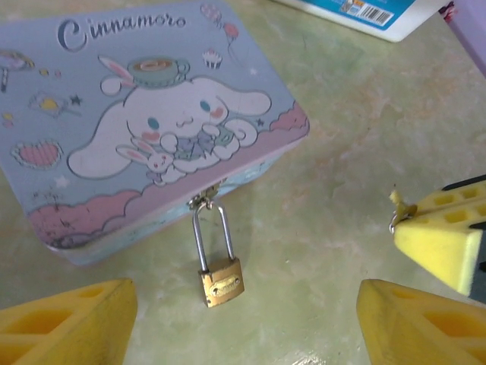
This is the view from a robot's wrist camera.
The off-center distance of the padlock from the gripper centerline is 1.7 centimeters to the left.
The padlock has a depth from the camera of 20.3 centimeters.
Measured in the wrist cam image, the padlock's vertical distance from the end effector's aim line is 8.3 centimeters down.
